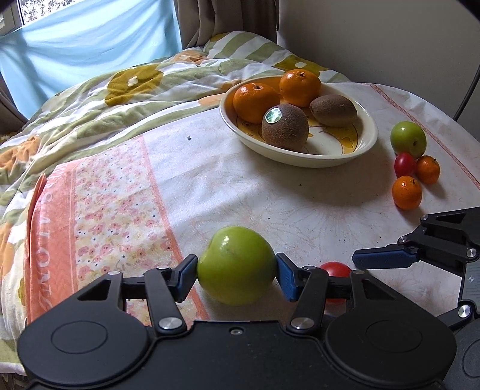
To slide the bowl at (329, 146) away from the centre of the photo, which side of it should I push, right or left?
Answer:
left
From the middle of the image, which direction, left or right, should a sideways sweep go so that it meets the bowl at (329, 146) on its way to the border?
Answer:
right
